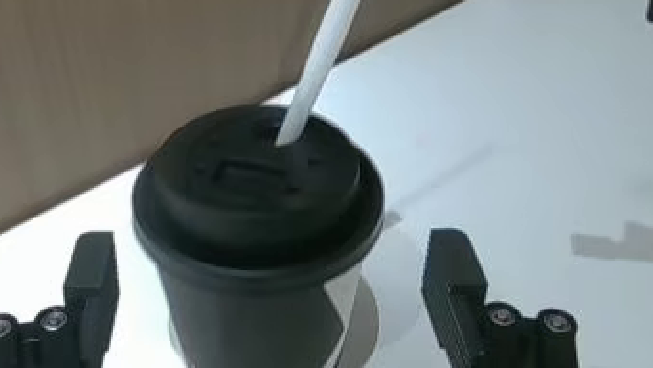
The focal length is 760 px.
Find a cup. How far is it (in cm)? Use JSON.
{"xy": [257, 271], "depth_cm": 24.0}
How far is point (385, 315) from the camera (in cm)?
34.4
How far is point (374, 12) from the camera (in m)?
0.553
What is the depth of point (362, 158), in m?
0.280
